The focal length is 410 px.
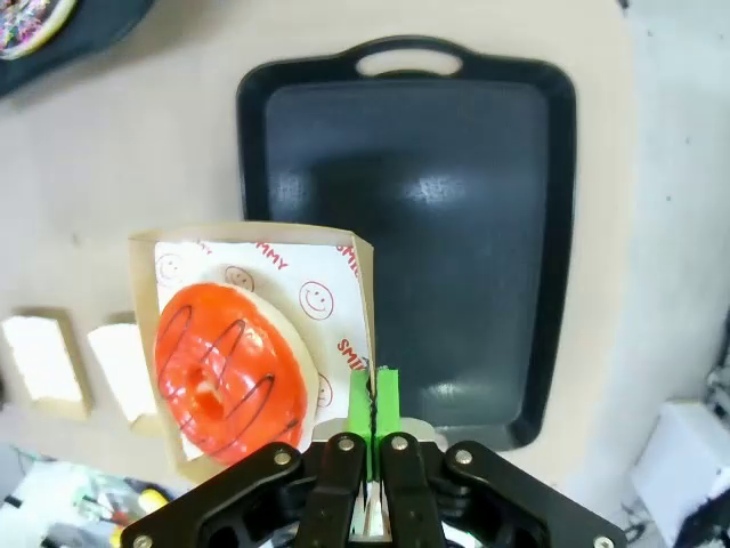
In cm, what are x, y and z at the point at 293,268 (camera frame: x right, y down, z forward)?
(-2.9, -0.6, 16.5)

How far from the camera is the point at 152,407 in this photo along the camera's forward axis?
0.448 meters

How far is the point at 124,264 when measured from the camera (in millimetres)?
389

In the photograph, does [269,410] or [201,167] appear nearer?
[269,410]

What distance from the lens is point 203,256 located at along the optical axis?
173mm

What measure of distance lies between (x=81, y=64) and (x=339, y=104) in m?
0.289

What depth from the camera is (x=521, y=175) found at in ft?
1.131

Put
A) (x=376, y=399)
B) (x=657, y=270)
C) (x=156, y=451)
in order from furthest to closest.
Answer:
(x=657, y=270), (x=156, y=451), (x=376, y=399)

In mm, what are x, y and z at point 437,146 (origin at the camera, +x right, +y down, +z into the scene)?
(61, -118, 341)

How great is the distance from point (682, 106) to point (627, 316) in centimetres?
80.1

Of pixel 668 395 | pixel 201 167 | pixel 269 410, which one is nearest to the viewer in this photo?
pixel 269 410

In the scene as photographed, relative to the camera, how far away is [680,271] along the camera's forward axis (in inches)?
49.52

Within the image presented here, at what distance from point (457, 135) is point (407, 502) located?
319 mm

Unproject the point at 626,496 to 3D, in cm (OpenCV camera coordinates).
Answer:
(138.2, 112.9, 167.9)

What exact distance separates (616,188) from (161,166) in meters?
0.444

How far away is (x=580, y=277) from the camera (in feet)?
1.240

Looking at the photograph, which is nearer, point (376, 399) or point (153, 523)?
point (153, 523)

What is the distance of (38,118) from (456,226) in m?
0.475

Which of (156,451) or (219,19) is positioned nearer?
(219,19)

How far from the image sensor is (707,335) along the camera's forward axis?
134.9cm

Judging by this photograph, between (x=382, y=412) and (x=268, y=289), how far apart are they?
7.7cm

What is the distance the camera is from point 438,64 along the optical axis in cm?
31.5

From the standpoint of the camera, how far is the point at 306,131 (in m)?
0.340
